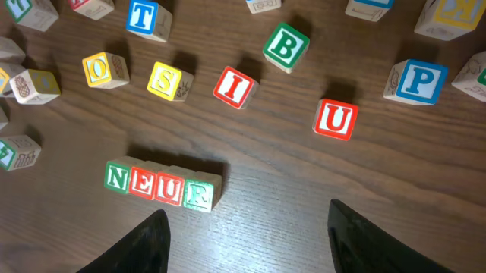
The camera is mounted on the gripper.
Question: If the block at (285, 48) were slid straight toward the yellow cube at (171, 80), would it move left or right across the image?
Options: right | left
Answer: left

Question: Suppose the frame gets spun around a half turn. Would the red-edged cube at (336, 114) then be to the right or left of the yellow cube at (171, 80)?
Options: left | right
Answer: left

Question: With the least rotation, the arm should get the red-edged cube at (336, 114) off the edge of the image. Should the camera yaw left or right?
Options: right | left
Answer: left

